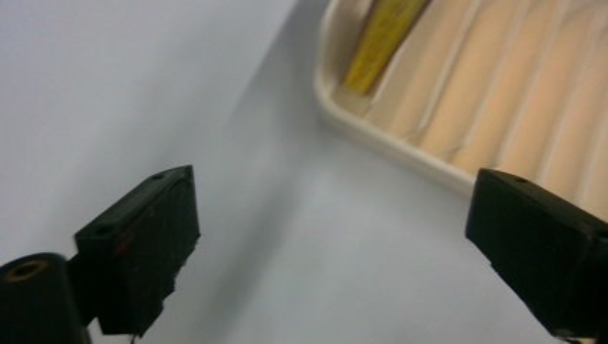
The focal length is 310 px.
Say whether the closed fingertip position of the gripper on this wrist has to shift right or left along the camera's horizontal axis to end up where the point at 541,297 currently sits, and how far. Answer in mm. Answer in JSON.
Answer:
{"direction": "right", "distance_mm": 44}

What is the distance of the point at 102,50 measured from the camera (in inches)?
8.87

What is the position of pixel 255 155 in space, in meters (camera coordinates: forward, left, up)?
(0.222, 0.033, 0.011)

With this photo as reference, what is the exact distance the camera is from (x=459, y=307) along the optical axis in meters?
0.21

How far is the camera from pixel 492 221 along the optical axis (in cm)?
8.7

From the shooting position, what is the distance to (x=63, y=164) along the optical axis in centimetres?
21.3

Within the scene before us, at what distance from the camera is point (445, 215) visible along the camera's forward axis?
8.79 inches

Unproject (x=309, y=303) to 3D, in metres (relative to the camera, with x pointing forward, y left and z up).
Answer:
(0.210, -0.004, -0.090)

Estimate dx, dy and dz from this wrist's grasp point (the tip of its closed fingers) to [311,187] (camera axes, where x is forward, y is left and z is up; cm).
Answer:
(10.8, 0.4, -0.4)

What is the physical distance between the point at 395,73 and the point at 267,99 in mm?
94

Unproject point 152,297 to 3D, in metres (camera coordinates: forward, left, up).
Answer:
(0.072, 0.035, -0.029)

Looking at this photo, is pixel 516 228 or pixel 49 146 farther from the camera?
pixel 49 146

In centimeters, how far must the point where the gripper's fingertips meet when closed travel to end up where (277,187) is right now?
11.1

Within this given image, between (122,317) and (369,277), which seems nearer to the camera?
(122,317)

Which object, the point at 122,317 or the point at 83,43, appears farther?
the point at 83,43

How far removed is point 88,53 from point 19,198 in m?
0.11

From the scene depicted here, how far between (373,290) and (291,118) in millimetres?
134

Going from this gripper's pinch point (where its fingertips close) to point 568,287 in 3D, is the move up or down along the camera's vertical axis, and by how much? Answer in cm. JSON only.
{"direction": "down", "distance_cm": 1.7}

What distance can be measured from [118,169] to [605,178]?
0.34 metres

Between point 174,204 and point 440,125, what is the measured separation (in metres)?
0.19

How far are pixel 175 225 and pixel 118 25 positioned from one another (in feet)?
0.72

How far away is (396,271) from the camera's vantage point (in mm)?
216

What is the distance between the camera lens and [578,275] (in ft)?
0.20

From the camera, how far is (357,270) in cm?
21.5

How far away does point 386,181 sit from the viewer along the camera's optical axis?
224 mm
